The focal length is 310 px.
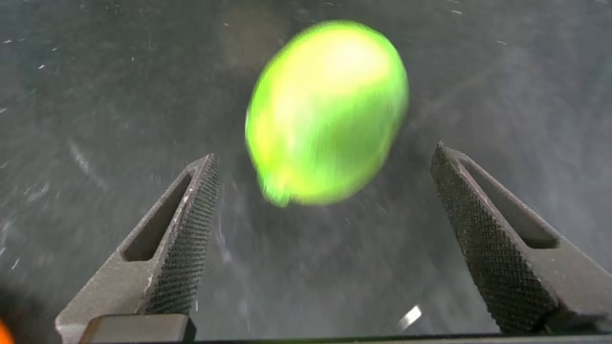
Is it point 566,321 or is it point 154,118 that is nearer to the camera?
point 566,321

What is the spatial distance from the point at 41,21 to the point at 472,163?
18.1cm

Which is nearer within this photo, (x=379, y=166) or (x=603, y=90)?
(x=379, y=166)

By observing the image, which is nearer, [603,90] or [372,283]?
[372,283]

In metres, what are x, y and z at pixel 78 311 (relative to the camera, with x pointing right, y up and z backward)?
(-0.046, -0.029, -0.064)

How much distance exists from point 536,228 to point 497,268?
15 millimetres

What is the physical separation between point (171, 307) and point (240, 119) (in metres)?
0.102

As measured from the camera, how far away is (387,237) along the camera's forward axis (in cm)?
19.8

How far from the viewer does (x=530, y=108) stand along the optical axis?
0.716ft

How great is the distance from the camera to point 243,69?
0.157m

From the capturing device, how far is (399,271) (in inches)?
8.01

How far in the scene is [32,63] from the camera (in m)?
0.129

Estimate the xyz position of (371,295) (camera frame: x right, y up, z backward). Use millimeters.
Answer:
(46, -80, -198)

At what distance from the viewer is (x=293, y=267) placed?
17.8 centimetres

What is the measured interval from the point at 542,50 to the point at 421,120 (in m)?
0.109

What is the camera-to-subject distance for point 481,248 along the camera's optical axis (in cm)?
9.1

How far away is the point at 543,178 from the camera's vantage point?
9.10 inches
